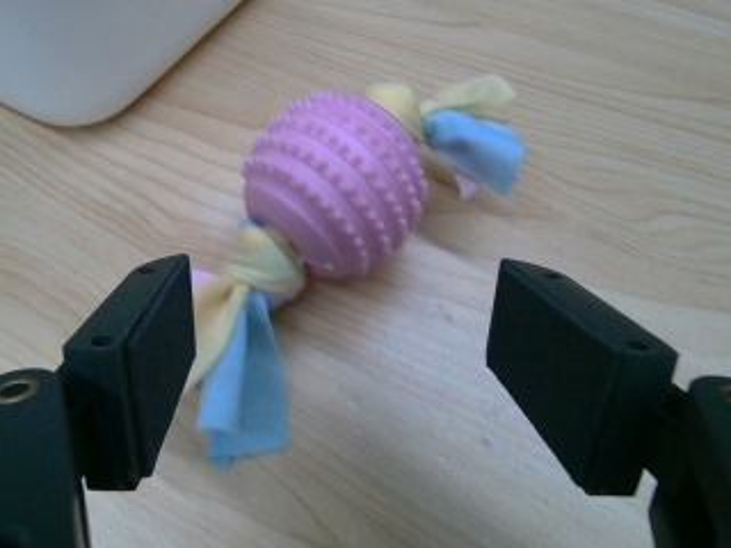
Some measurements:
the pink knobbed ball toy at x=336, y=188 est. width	2 in.
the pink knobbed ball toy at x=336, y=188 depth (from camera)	5 in.
